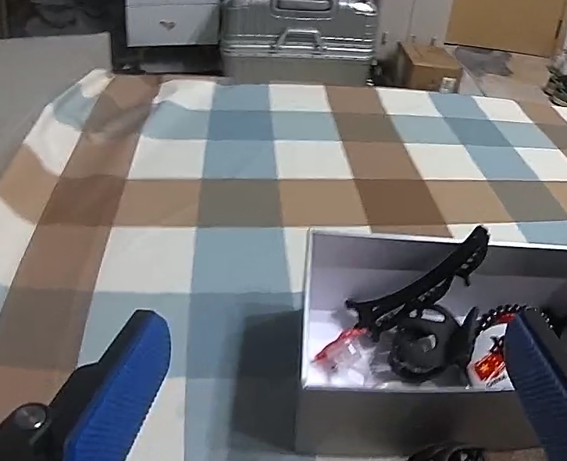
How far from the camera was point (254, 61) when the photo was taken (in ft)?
4.527

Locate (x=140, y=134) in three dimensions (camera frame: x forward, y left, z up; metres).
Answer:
(0.433, 0.135, 0.087)

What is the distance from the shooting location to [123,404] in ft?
0.289

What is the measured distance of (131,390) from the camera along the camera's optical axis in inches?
3.66

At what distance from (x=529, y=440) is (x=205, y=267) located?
0.221 meters

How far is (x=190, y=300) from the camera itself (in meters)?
0.291

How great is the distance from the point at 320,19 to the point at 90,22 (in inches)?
36.07

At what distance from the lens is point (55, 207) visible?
1.149 feet

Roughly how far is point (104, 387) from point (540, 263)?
251 mm

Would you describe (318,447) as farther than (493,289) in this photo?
No

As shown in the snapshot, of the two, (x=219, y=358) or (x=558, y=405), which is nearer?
(x=558, y=405)

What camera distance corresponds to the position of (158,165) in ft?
1.318

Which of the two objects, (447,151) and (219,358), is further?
(447,151)

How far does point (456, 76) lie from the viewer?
4.627 ft

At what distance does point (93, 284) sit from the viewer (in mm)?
294

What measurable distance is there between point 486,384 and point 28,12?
1.933 metres

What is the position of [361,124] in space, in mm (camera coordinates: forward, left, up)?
(482, -80, 109)

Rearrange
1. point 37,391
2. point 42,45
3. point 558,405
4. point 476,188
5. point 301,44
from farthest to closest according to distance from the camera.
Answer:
point 301,44 → point 42,45 → point 476,188 → point 37,391 → point 558,405

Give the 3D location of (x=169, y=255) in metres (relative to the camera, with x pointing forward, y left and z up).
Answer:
(0.320, 0.077, -0.018)

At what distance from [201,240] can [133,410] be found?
0.801 feet

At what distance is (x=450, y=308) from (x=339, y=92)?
13.37 inches

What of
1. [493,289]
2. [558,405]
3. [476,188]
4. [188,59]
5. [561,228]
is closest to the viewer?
[558,405]

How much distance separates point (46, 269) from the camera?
30.1 cm
